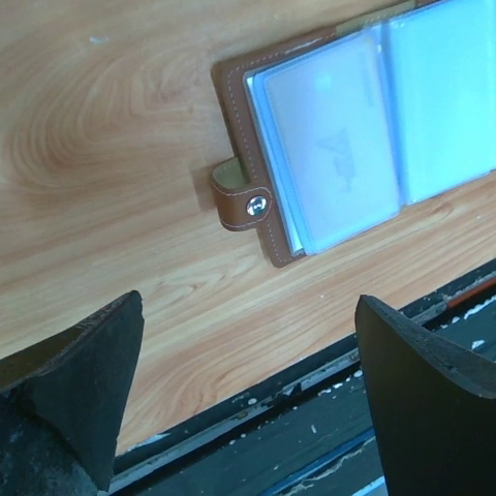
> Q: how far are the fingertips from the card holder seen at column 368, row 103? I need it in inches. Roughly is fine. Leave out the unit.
5
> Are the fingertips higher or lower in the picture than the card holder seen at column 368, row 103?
lower
